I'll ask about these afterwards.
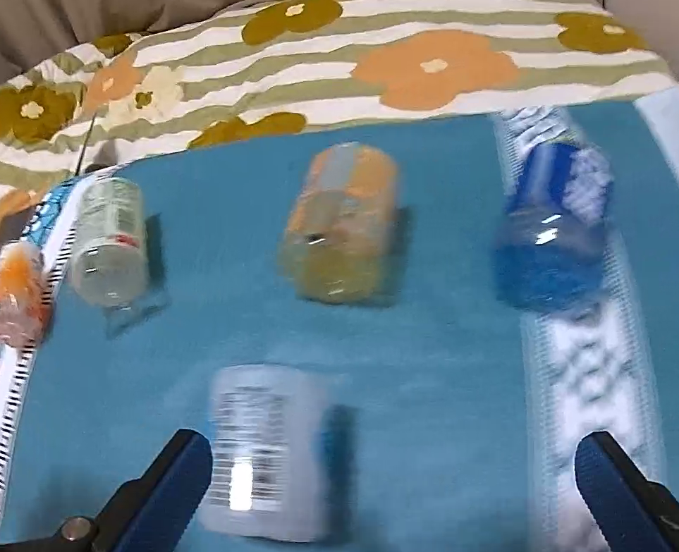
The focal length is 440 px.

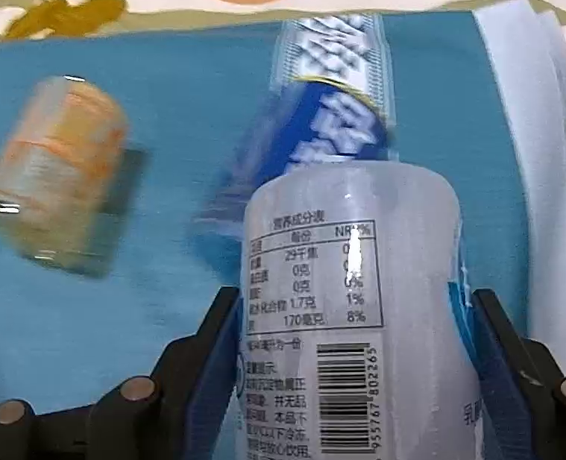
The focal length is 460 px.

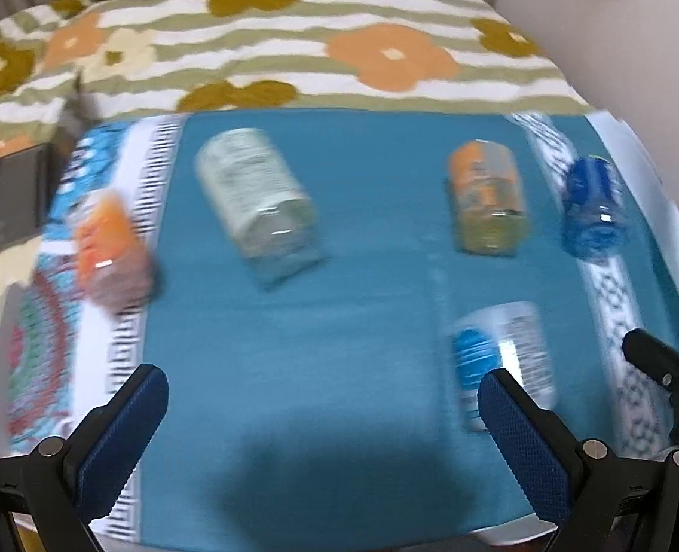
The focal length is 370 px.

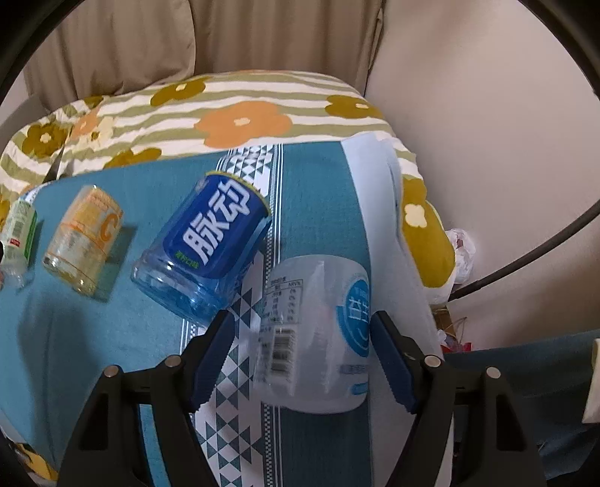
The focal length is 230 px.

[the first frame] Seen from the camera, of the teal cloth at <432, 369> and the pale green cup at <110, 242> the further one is the pale green cup.
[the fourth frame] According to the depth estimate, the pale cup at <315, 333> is 96 millimeters from the camera.
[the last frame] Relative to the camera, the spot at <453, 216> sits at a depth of 582 millimeters.
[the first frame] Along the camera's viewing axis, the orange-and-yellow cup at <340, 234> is 224 millimeters out.
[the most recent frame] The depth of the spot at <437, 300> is 383 millimeters.
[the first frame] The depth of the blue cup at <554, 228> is 192 millimeters.
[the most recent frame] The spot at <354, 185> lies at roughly 229 millimeters from the camera.
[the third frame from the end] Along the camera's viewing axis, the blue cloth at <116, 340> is 211 millimeters out.
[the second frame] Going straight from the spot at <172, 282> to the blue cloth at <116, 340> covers 41 millimeters.
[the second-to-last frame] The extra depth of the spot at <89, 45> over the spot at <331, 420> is 463 millimeters.
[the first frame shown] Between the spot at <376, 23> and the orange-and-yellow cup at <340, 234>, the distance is 822 millimeters.
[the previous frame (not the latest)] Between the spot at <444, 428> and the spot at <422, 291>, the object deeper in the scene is the spot at <422, 291>.
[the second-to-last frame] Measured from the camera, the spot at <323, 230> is 300 millimeters away.
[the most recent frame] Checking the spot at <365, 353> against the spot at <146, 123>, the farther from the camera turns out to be the spot at <146, 123>.
